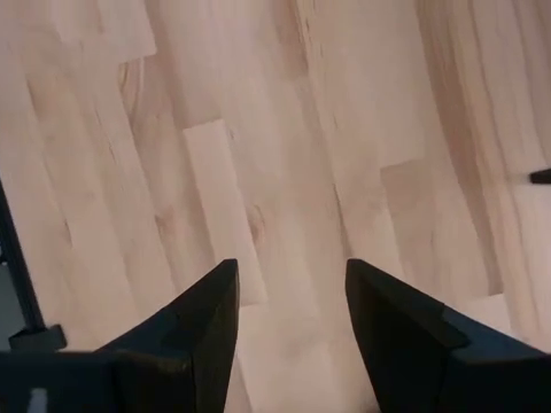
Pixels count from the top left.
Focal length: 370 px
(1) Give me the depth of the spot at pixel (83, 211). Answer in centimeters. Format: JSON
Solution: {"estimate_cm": 37.5}
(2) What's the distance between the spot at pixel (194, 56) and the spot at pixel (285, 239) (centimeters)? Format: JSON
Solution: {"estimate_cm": 20.1}
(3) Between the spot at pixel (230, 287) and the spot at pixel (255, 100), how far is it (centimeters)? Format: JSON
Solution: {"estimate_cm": 30.6}
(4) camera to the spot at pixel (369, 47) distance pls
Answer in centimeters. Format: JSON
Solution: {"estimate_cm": 36.0}
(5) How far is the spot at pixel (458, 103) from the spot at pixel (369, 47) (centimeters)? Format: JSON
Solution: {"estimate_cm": 10.2}
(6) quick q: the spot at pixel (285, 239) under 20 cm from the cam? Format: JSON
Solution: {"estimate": false}
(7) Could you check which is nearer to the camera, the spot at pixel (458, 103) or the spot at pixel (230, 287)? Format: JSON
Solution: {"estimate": "spot at pixel (230, 287)"}
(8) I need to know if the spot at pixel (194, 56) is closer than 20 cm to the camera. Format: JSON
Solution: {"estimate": false}
